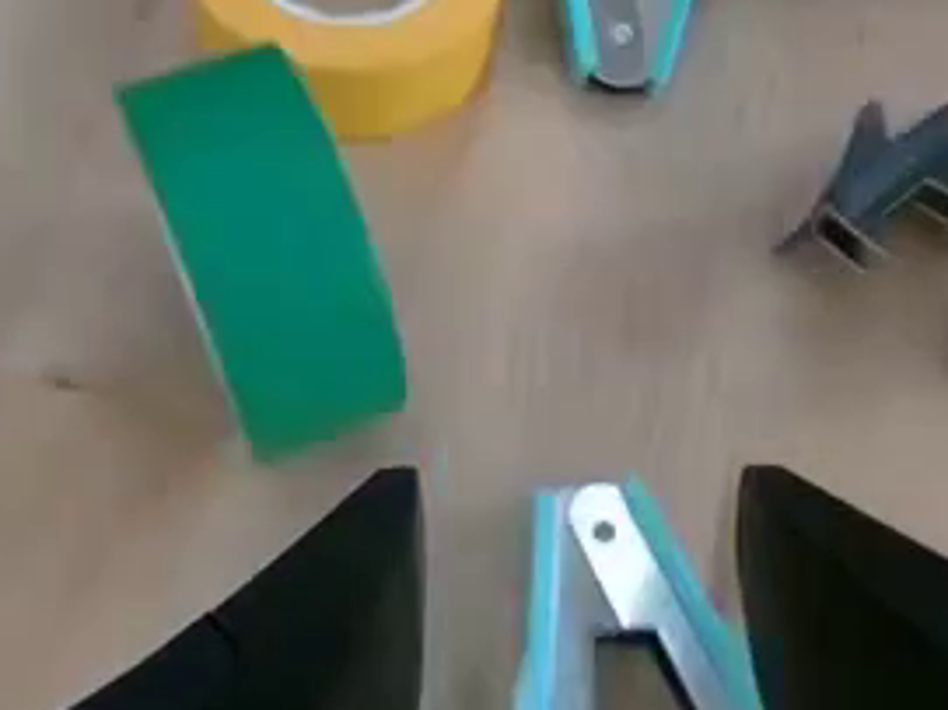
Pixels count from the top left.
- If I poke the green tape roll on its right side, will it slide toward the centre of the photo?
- No
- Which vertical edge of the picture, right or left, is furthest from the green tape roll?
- Right
